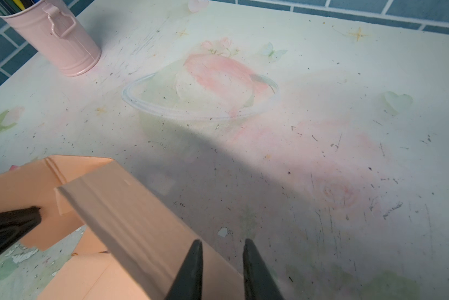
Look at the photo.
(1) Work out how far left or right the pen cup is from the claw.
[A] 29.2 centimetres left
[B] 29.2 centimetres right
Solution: [A]
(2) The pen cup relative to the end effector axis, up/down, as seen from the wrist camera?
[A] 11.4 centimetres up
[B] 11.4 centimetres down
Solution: [A]
